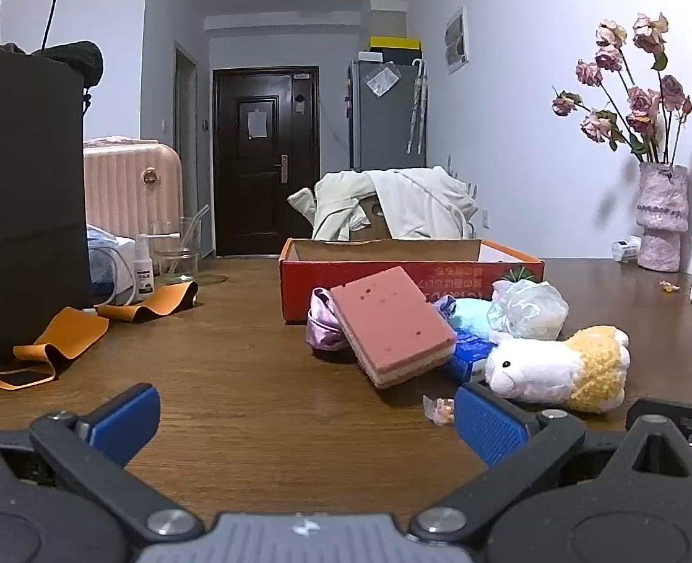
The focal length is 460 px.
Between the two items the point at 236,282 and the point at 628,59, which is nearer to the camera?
the point at 236,282

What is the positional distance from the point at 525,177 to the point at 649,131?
99.1cm

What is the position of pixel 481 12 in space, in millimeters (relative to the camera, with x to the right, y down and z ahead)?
(719, -1362, 2014)

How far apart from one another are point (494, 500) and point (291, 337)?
0.441m

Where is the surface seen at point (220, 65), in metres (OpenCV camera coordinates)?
(-1.361, -2.409, 4.624)

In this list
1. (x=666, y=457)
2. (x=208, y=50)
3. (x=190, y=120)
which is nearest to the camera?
(x=666, y=457)

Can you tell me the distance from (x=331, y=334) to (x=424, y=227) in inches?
43.62

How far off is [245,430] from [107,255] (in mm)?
457

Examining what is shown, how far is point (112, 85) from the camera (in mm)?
2599

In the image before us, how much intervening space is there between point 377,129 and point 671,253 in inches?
106.18

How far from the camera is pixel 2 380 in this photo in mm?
333

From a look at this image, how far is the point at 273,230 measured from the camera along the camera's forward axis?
5.072m

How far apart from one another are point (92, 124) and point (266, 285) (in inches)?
105.42

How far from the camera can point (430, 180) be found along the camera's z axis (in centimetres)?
148.2

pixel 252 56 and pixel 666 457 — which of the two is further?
pixel 252 56

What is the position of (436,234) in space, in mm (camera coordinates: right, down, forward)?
(289, -149, 1461)

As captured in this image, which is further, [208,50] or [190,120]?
[208,50]

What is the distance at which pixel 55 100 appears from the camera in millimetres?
431

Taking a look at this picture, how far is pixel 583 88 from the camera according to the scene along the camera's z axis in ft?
4.142

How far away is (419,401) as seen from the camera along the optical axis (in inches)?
14.13

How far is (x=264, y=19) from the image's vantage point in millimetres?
4291

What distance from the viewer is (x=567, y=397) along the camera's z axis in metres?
0.318

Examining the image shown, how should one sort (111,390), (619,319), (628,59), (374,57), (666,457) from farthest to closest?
(374,57)
(628,59)
(619,319)
(111,390)
(666,457)
